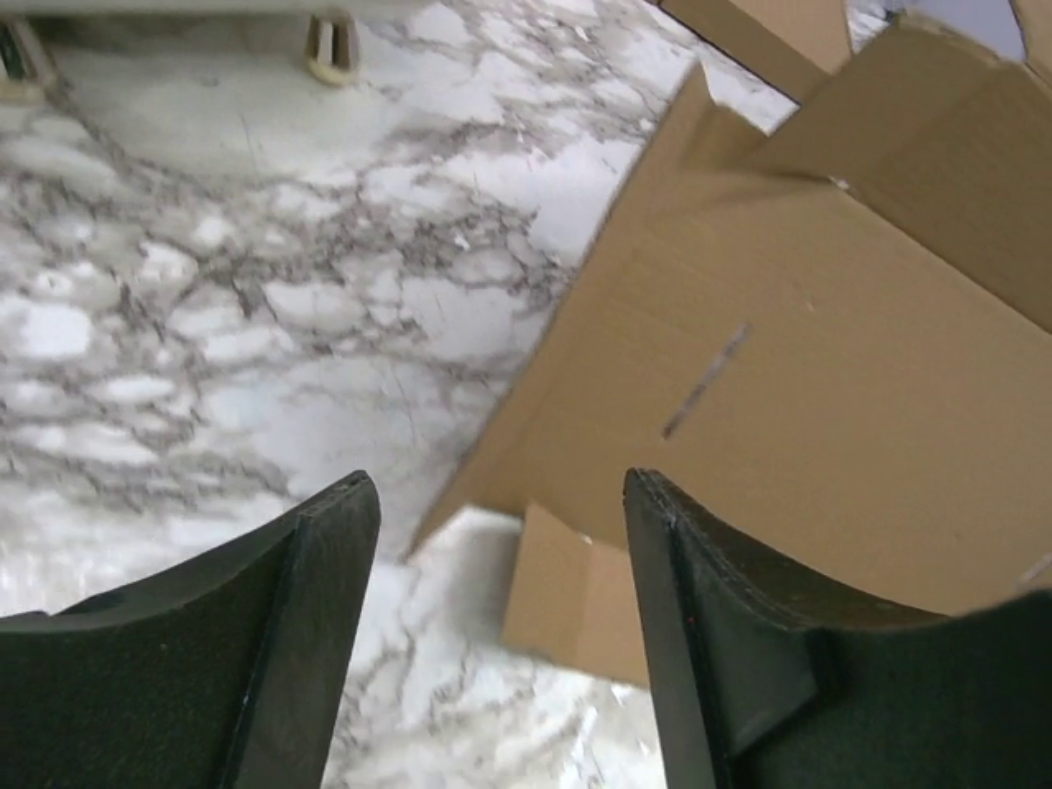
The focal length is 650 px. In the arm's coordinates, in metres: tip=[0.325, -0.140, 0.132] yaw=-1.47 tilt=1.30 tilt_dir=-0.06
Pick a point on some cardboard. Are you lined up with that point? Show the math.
Cardboard: at (806, 344)
Going straight down, the gripper lands at: (356, 555)
Error right in the image ≈ 0.132 m
Error up in the image ≈ 0.071 m
Image right, in the arm's axes = (cos(yaw), sin(yaw)) = (cos(-1.47), sin(-1.47)) = (0.101, -0.995)
Image up, in the arm's axes = (-sin(yaw), cos(yaw)) = (0.995, 0.101)
Move = error right · image right + error up · image up = 0.132 · (0.101, -0.995) + 0.071 · (0.995, 0.101) = (0.084, -0.124) m
New position = tip + move = (0.325, -0.140) + (0.084, -0.124) = (0.409, -0.264) m
Length of the move = √(0.084² + (-0.124)²) = 0.150 m
Lined up (within 0.02 m)? 0.150 ≥ 0.02, so no
